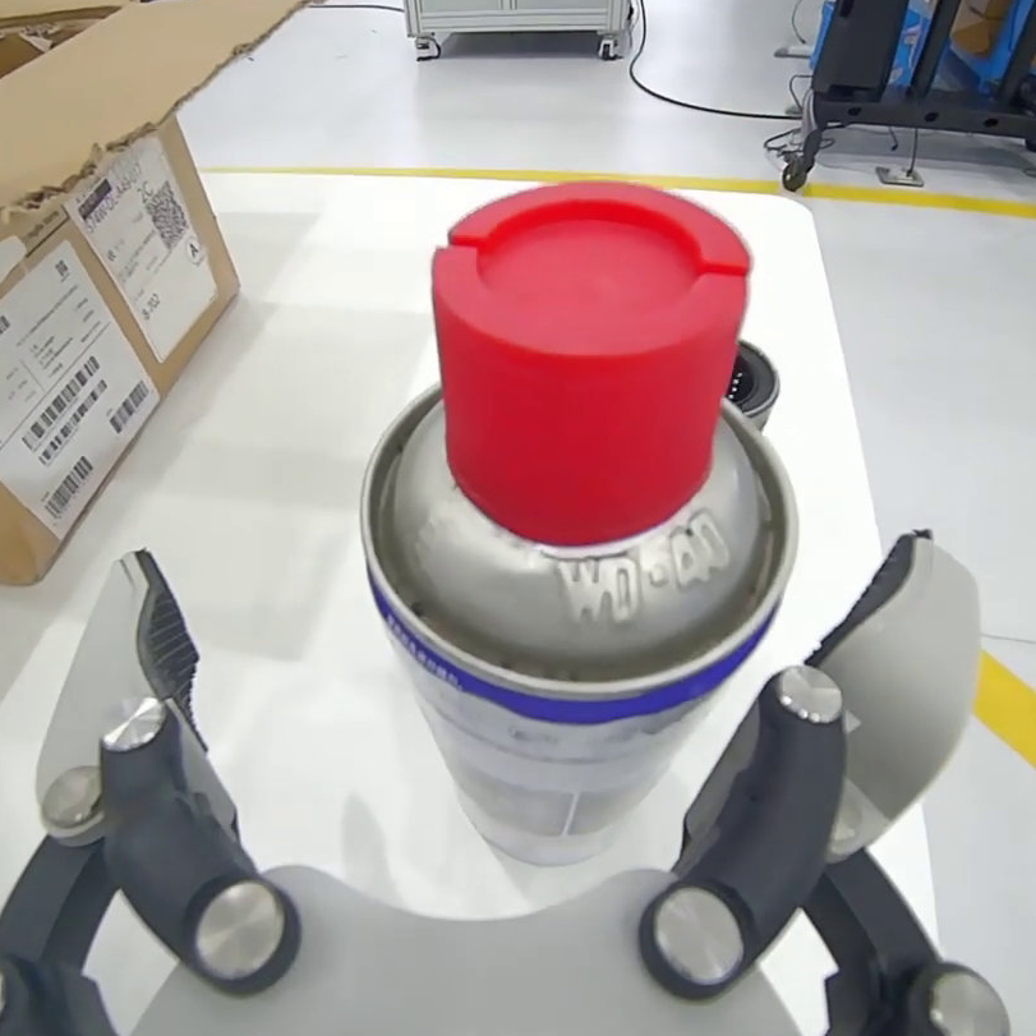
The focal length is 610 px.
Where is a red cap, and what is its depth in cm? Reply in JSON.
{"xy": [611, 357], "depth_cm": 5.2}
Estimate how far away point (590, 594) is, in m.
0.075
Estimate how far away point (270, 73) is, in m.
2.584
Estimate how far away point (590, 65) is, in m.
2.375
